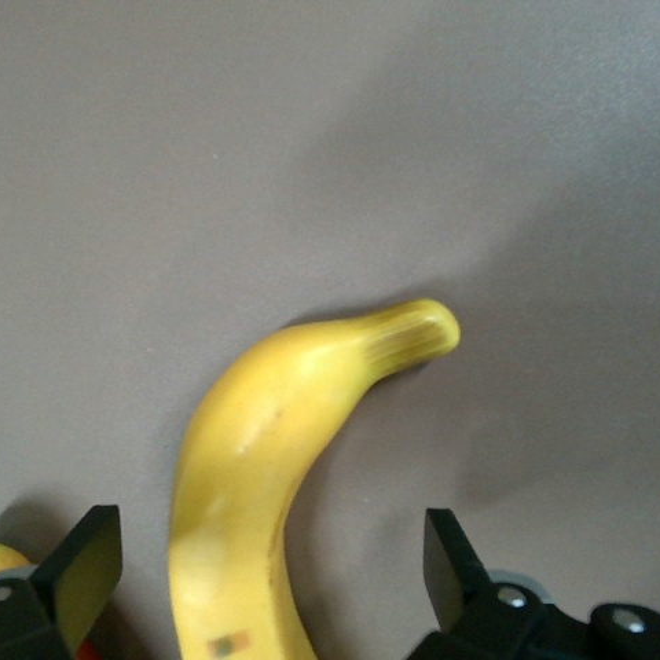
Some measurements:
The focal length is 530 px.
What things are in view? There is a banana, two black gripper fingers, a grey surface, and bits of something yellow-orange and something red at the lower left.
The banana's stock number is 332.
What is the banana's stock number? The banana's stock number is 332.
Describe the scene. A yellow banana, possibly a fake one, lies on a plain grey surface between two black gripper fingers. Its stem end points to the upper right, and soft shadows fall across the surface. Parts of something yellow-orange and something red show at the lower left, mostly hidden by the left finger.
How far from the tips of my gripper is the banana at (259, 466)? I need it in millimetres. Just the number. 32
